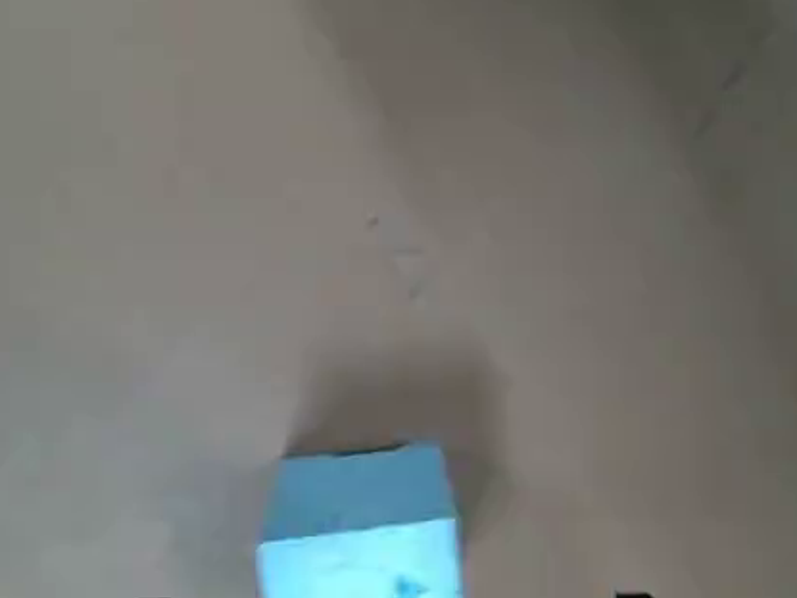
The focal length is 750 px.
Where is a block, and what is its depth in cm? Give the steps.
Location: (363, 566)
Edges: (260, 581), (461, 561)
Apparent size = √((461 - 260)² + (581 - 561)²) = 202 px
Actual size ≈ 6.3 cm
Depth = focal length × actual size / apparent size = 750 × 6.3 / 202 = 23.4 cm
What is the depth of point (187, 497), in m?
0.279
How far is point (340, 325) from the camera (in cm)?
26.6
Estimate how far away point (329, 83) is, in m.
0.243
